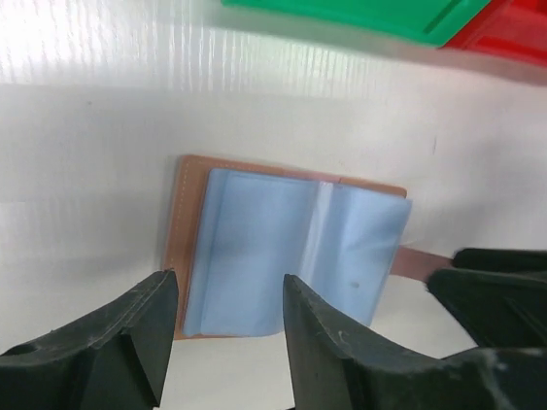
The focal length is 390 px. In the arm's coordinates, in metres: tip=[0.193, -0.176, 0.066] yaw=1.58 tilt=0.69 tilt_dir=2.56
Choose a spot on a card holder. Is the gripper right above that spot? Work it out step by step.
Card holder: at (269, 227)
Where the gripper would land: (178, 230)
Error right in the image ≈ 0.052 m
Error up in the image ≈ -0.004 m
Image right, in the arm's axes = (cos(yaw), sin(yaw)) = (cos(1.58), sin(1.58)) = (-0.009, 1.000)
Image up, in the arm's axes = (-sin(yaw), cos(yaw)) = (-1.000, -0.009)
Move = error right × image right + error up × image up = 0.052 × (-0.009, 1.000) + (-0.004) × (-1.000, -0.009) = (0.004, 0.052) m
Target = tip + move = (0.193, -0.176) + (0.004, 0.052) = (0.197, -0.124) m
Length of the move = √(0.004² + 0.052²) = 0.052 m
Lined up (within 0.02 m)? 0.052 ≥ 0.02, so no
